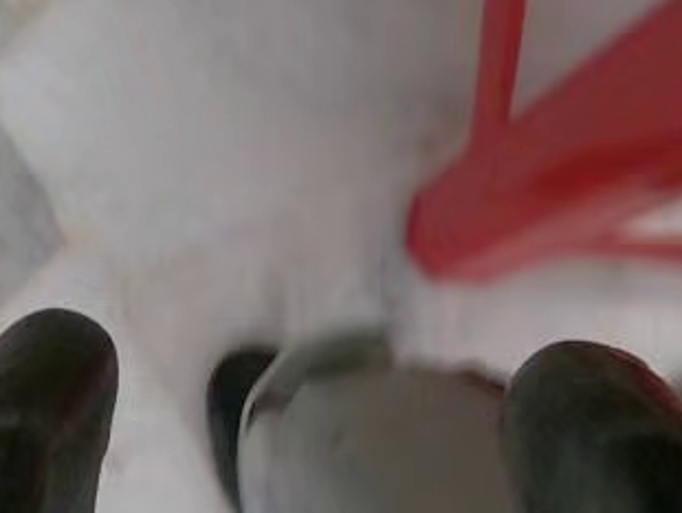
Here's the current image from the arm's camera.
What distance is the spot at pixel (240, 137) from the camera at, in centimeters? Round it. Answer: ~64 cm
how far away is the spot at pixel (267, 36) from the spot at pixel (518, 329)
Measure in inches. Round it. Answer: ~11 in
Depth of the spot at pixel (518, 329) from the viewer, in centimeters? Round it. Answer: ~66 cm
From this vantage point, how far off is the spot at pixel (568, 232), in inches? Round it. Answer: ~20 in
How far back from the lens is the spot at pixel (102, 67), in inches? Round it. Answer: ~25 in
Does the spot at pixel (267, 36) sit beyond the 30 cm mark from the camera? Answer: Yes
